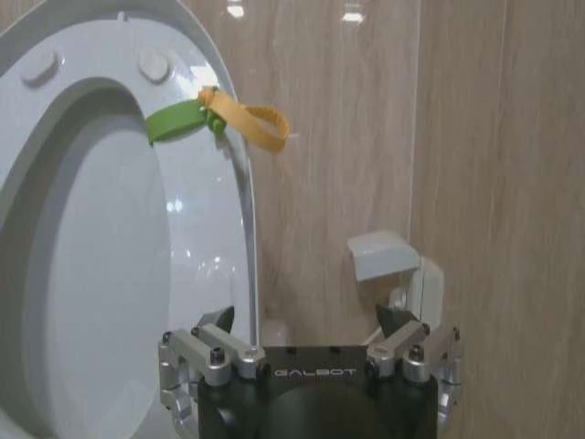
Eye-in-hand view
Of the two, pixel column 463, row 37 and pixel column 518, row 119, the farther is pixel column 463, row 37.
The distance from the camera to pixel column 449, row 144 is fifty-five centimetres.
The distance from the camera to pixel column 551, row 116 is thirty-four centimetres.
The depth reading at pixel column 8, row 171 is thirty-one centimetres.
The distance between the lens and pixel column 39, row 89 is thirty-three centimetres.
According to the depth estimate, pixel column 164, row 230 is thirty-five centimetres from the camera.
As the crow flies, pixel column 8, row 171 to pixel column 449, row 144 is sixty-four centimetres.
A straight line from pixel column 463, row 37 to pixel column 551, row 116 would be twenty-three centimetres long.
